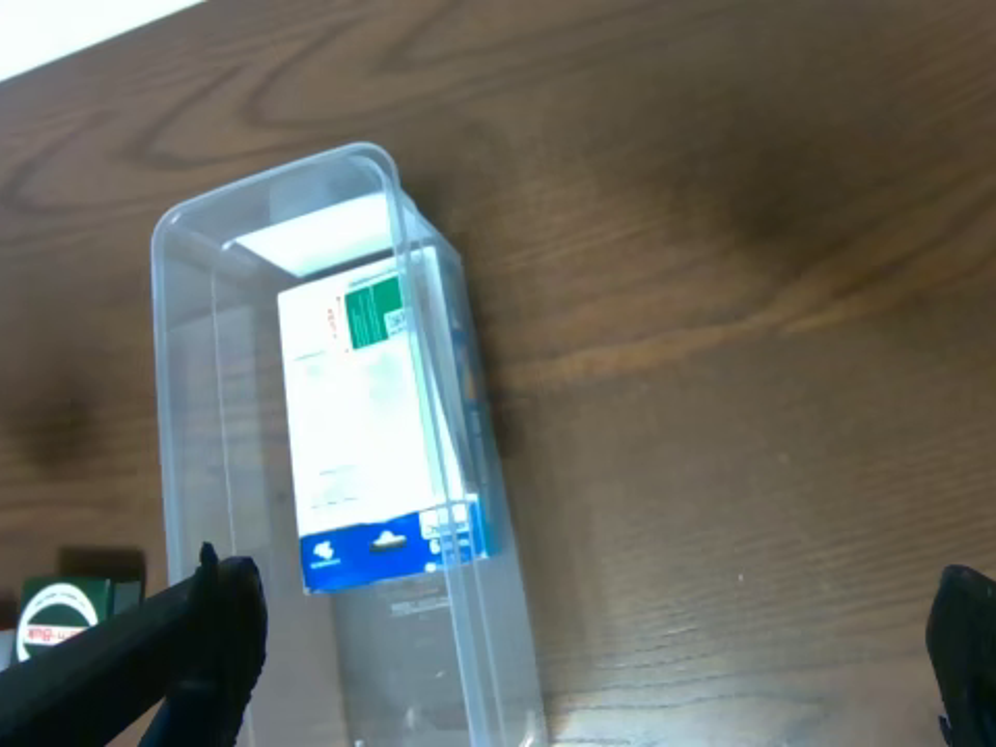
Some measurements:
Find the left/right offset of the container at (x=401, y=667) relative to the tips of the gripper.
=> 106 mm to the left
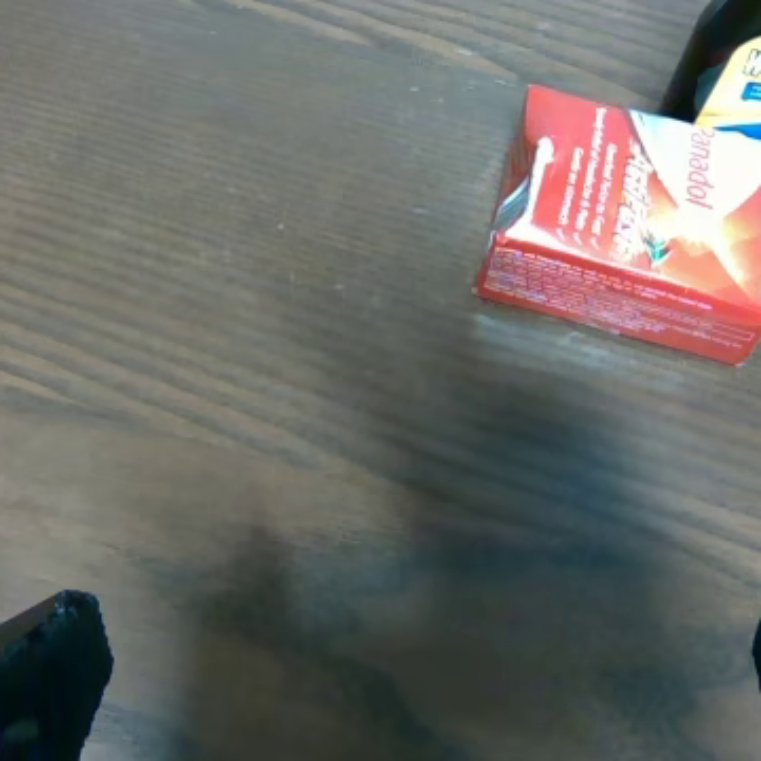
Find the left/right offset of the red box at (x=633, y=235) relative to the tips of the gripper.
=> 64 mm to the right
